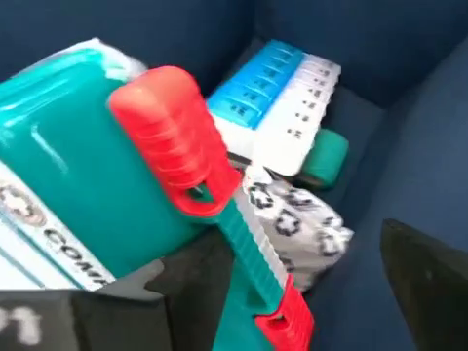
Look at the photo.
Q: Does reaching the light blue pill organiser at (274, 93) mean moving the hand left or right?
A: Left
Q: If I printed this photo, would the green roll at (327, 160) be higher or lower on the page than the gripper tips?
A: Higher
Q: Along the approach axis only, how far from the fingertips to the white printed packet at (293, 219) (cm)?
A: 12.7 centimeters
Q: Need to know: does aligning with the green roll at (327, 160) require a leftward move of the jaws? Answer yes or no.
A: No
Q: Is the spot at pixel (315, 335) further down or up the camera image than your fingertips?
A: Down
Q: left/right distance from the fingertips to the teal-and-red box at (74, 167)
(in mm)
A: Left 57 millimeters
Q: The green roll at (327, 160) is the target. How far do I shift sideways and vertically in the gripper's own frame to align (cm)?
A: Right 3.5 centimeters / down 3.6 centimeters
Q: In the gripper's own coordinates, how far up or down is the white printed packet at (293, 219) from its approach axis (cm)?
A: Down 6.0 centimeters
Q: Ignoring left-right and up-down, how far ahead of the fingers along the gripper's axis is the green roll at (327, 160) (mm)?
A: 209 millimeters
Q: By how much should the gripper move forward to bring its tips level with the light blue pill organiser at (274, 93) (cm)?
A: 19.2 centimeters
